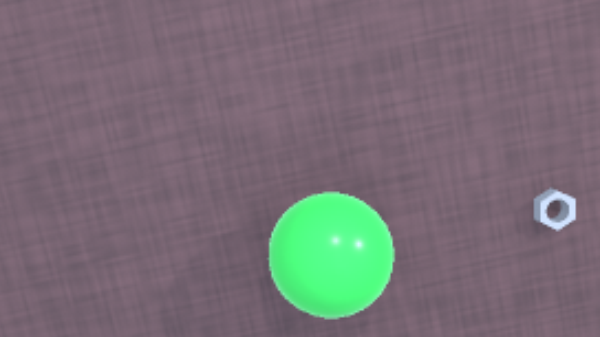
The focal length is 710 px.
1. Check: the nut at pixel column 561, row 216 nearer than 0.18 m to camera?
No
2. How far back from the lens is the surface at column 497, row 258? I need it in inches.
Roughly 11 in.
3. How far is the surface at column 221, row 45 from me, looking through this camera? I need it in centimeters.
Close to 25 cm.
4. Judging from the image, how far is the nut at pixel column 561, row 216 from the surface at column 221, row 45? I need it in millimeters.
My estimate is 140 mm.
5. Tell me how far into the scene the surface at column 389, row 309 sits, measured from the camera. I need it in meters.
The surface at column 389, row 309 sits about 0.27 m away.
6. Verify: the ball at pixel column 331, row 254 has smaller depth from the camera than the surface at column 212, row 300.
Yes
